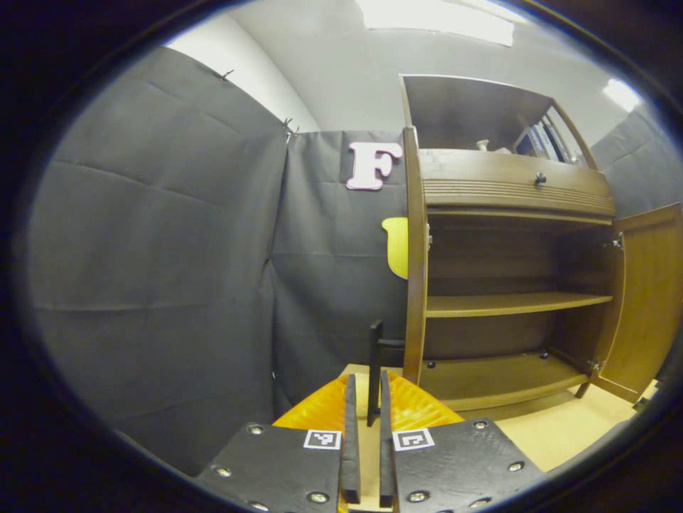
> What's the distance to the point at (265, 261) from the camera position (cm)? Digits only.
107.3
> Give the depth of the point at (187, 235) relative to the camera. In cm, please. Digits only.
68.6
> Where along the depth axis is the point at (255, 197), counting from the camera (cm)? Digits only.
101.1
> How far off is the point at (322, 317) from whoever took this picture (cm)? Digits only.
107.0
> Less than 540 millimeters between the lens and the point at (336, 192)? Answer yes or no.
no
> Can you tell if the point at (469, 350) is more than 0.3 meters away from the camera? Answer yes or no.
yes
